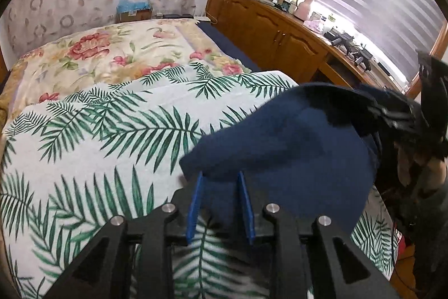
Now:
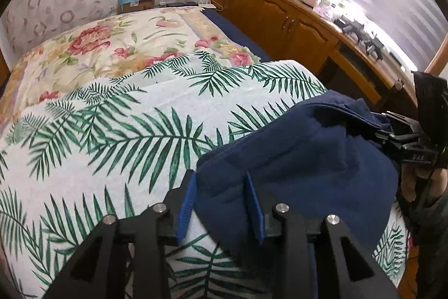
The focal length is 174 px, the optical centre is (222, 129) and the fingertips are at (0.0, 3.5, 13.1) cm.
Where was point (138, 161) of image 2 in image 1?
[144, 147]
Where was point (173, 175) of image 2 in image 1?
[174, 159]
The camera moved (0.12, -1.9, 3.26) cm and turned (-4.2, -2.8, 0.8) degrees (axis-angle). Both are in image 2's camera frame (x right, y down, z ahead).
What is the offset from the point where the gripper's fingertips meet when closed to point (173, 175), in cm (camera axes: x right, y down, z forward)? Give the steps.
Match in image 1: (174, 159)
Lens distortion: small
Corrected for the turn = (174, 159) rotated by (4.2, 2.8, -0.8) degrees = (184, 146)
Parallax in y = 146 − 175 = -29 px
Pixels from centre = 146 − 129 = 17 px
Depth = (focal length × move down − pixels from centre × move ahead) ÷ parallax = (174 × (-1.9) − 17 × 3.26) ÷ (-29) = (-330.6 − 55.42) ÷ (-29) = -386.02 ÷ (-29) = 13.3 cm
Right of the camera ≈ -3.9 cm
Down from the camera ≈ 3.7 cm
Offset = (right, down, depth) − fingertips = (-3.9, 3.7, 13.3) − (0.0, 3.5, 13.1) = (-3.9, 0.2, 0.2) cm
Between the fingers? maybe
